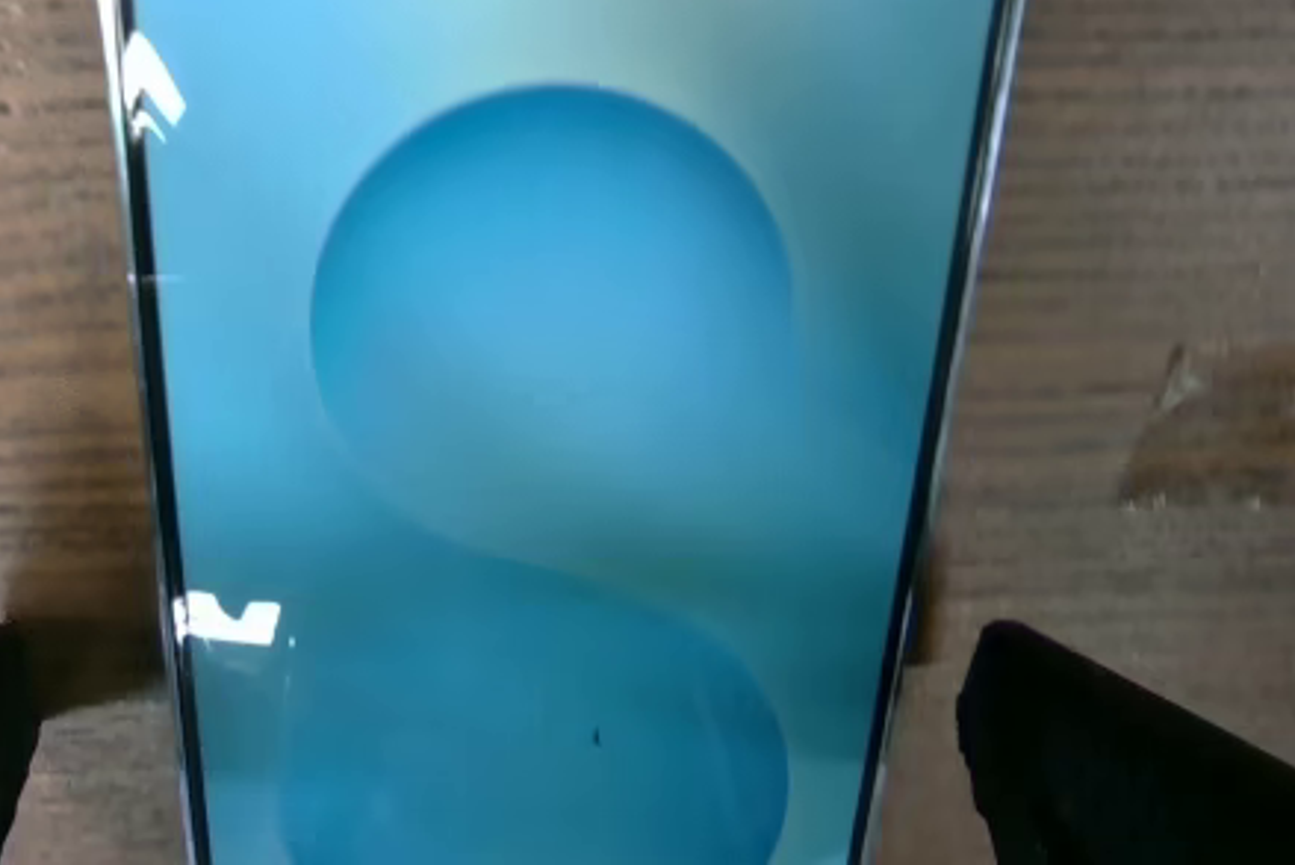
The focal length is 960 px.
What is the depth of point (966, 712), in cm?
9.6
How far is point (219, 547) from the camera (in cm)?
9.0
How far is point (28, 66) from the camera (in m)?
0.080
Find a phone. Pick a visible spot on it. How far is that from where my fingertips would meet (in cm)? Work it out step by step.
Where the fingertips would meet: at (498, 674), depth ≈ 9.5 cm
Phone: at (559, 57), depth ≈ 7.8 cm
Ahead = object depth − fingertip depth = 7.8 − 9.5 = -1.7 cm
Right of the fingertips ≈ 0.5 cm
Down from the fingertips ≈ -5.6 cm
Distance = √(ahead² + right² + down²) = √((-1.7)² + 0.5² + (-5.6)²) = 5.9 cm
